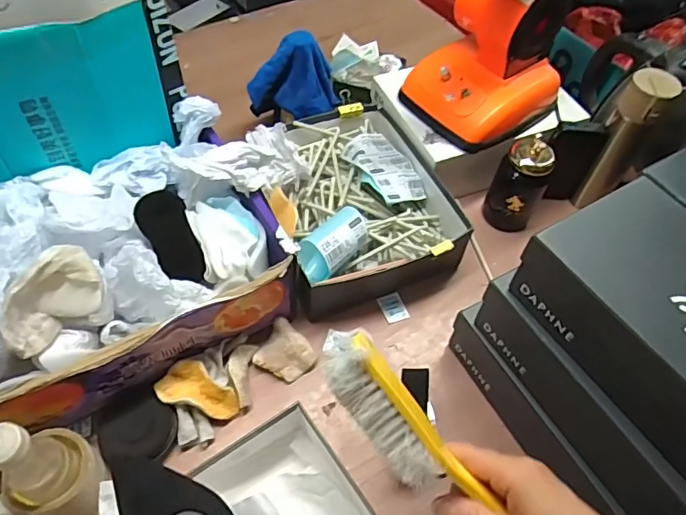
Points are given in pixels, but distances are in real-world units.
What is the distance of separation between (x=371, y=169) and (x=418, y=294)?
0.203 m

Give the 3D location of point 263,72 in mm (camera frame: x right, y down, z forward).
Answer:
(-129, -297, 864)

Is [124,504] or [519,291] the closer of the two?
[124,504]

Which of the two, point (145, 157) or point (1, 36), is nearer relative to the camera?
point (1, 36)

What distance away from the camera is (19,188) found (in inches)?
25.69

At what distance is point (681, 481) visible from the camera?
1.575 feet

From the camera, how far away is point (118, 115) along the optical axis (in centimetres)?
68.9

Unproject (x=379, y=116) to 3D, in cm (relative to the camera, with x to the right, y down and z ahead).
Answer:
(6.1, -23.8, 91.1)

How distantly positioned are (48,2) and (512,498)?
63.6 cm

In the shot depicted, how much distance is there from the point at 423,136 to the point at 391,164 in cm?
6.5

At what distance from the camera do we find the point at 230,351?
697 millimetres

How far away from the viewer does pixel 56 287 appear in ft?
1.907

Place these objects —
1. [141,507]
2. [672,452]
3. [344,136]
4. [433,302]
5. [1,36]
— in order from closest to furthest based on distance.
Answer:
[141,507] → [672,452] → [1,36] → [433,302] → [344,136]

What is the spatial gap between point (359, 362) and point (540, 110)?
68.0 cm

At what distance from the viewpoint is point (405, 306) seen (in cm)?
79.5

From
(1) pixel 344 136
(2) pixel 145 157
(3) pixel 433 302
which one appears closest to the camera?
(2) pixel 145 157

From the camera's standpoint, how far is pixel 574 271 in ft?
1.611

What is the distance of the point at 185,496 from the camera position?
0.386 metres

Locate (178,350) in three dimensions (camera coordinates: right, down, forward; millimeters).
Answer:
(-205, 116, 659)

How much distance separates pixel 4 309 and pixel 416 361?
506 mm

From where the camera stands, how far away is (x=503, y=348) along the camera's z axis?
0.632 metres

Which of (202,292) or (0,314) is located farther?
(202,292)

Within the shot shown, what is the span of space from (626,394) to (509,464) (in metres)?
0.224
